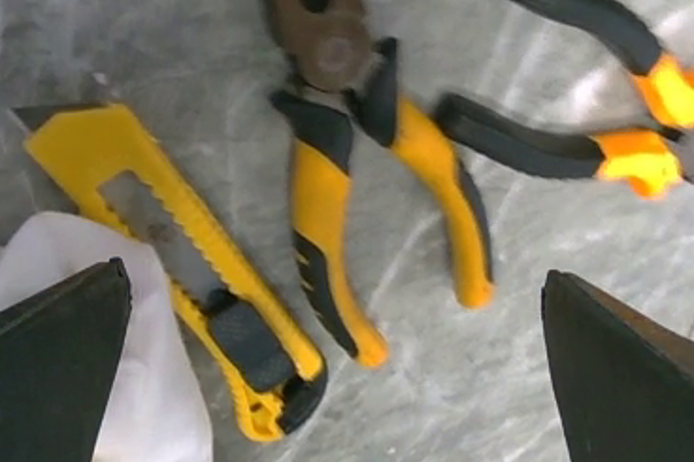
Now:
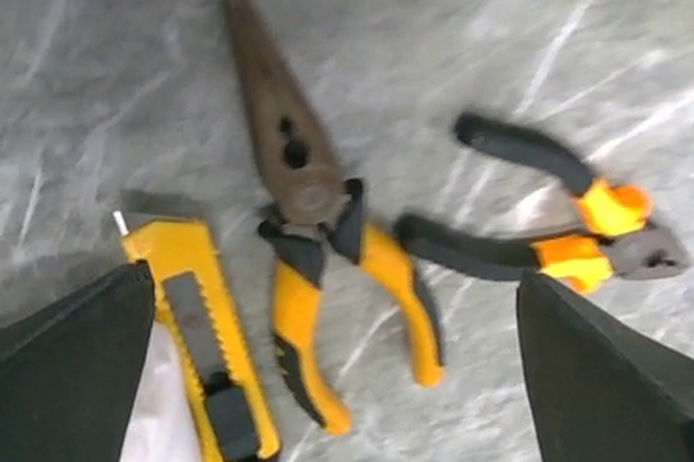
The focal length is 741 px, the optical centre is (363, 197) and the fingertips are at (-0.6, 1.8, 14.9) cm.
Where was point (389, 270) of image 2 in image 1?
[429, 161]
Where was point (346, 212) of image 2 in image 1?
[377, 75]
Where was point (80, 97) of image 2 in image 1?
out of view
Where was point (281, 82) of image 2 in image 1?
out of view
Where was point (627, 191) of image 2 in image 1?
out of view
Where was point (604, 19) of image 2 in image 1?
out of view
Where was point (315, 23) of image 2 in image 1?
out of view
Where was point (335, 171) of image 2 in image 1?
[362, 24]
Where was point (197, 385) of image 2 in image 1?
[191, 308]
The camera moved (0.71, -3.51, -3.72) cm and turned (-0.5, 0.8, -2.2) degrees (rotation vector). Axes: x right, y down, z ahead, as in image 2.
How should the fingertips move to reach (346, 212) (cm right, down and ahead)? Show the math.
Match in image 1: (377, 75)
Lens distortion: small
With the camera's turn undone = (377, 75) rotated by (0.5, -0.8, 2.2) degrees = (371, 69)
Parallax in y = 69 − 212 = -143 px
Pixels from centre = 69 − 197 = -128 px
Depth = (focal length × move down − pixels from centre × move ahead) / parallax = (741 × (-3.51) − (-128) × (-3.72)) / (-143) = (-2600.91 − 476.16) / (-143) = -3077.07 / (-143) = 21.5 cm
Right of the camera = (x − centre x) × depth / focal length = (346 − 363) × 21.5 / 741 = -0.5 cm
Down from the camera = (y − centre y) × depth / focal length = (212 − 197) × 21.5 / 741 = 0.4 cm
Offset = (right, down, depth) − fingertips = (-0.5, 0.4, 21.5) − (-0.6, 1.8, 14.9) = (0.1, -1.4, 6.6) cm
Would closing now pinch that exact spot? no
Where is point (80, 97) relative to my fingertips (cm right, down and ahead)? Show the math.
Match in image 1: out of view, so can't triangulate
Depth ≈ 17.8 cm
Right of the camera = (x − centre x) × depth / focal length = (80 − 363) × 17.8 / 741 = -6.8 cm
Down from the camera = (y − centre y) × depth / focal length = (97 − 197) × 17.8 / 741 = -2.4 cm
Offset = (right, down, depth) − fingertips = (-6.8, -2.4, 17.8) − (-0.6, 1.8, 14.9) = (-6.2, -4.2, 2.9) cm
Would closing now pinch that exact spot? no
